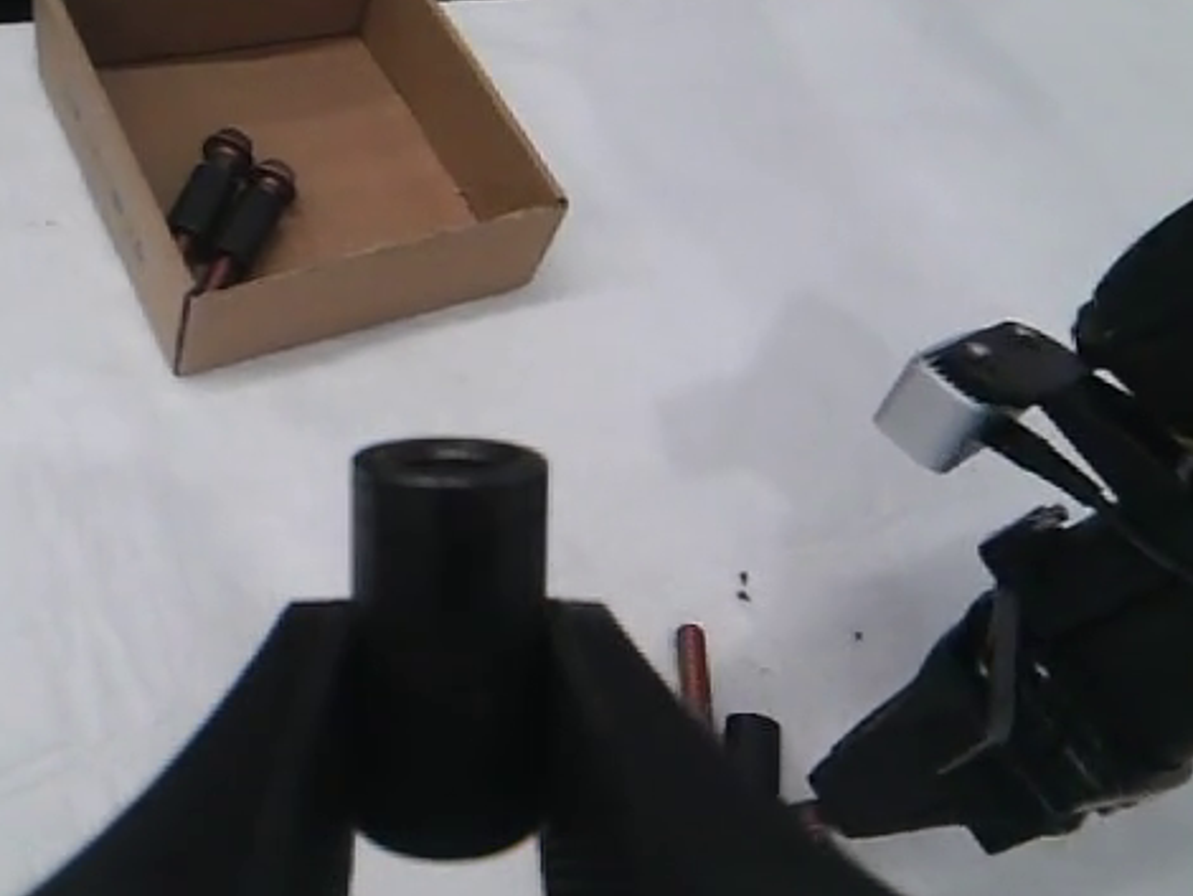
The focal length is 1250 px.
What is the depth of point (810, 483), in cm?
47.2
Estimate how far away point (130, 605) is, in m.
0.379
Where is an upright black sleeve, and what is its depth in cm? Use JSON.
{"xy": [450, 623], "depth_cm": 10.7}
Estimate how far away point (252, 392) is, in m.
0.431
